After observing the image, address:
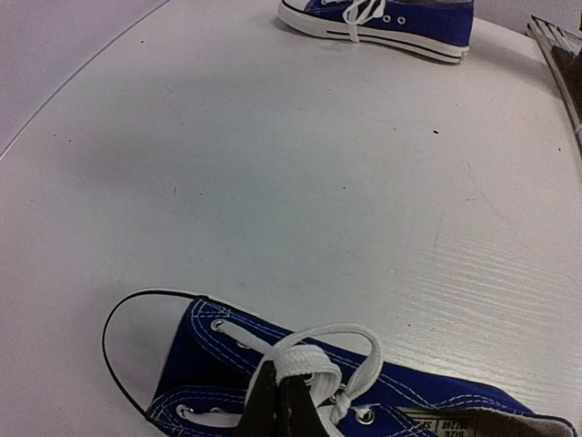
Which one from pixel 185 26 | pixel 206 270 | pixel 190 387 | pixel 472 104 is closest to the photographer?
pixel 190 387

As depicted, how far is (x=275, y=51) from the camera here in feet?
1.119

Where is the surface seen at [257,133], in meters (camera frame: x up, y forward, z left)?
(0.070, 0.268, 0.022)

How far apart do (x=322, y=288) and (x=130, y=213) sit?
0.166m

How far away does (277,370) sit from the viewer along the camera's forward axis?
3.29 inches

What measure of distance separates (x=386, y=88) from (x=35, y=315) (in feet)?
1.286

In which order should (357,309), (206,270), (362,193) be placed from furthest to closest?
(362,193) → (206,270) → (357,309)

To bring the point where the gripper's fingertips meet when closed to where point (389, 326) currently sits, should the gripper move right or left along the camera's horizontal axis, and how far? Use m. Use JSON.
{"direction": "right", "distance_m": 0.065}

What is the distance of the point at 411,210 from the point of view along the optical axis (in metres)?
0.215

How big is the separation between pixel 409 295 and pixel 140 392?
170 millimetres

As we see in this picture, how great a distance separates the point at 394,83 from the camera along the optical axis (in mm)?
293

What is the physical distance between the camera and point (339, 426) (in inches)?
4.35

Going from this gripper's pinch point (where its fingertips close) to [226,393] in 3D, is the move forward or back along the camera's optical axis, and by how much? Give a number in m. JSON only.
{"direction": "forward", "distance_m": 0.033}

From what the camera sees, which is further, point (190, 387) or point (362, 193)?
point (362, 193)

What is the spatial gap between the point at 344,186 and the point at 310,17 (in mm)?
244

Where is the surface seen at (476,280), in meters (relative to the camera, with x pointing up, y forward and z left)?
(-0.047, 0.182, -0.133)

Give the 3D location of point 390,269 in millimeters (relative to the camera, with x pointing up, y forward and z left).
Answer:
(-37, 194, -71)

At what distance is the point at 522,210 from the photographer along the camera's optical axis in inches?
8.01

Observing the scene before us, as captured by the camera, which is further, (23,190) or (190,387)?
(23,190)

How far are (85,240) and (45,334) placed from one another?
0.088 m

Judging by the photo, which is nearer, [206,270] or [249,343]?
[249,343]

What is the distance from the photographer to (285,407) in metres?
0.066

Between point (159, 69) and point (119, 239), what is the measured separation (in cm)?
24.6

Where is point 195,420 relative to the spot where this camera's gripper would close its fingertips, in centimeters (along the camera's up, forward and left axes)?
(-4.8, 2.8, 4.2)

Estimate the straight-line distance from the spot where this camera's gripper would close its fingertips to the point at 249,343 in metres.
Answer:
0.040

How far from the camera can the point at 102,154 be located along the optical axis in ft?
0.918

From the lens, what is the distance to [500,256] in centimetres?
18.8
